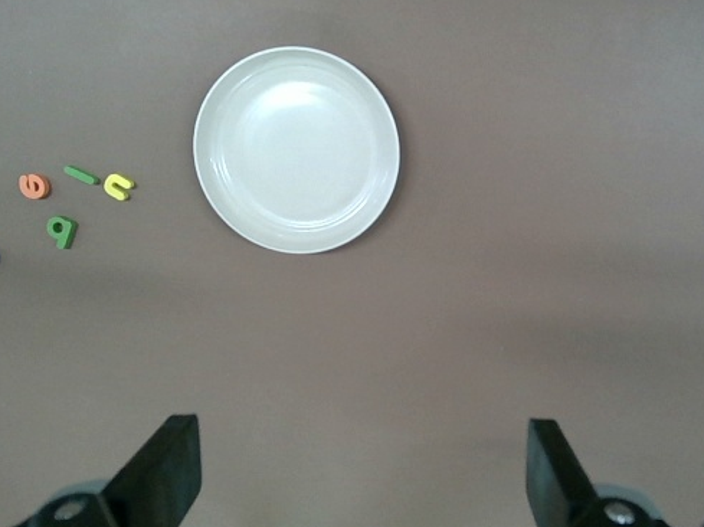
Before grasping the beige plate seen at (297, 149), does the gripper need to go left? yes
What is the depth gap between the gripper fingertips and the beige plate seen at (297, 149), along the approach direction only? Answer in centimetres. 40.6 cm
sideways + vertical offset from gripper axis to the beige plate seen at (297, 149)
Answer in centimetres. left: 9.3 cm; up: 9.2 cm
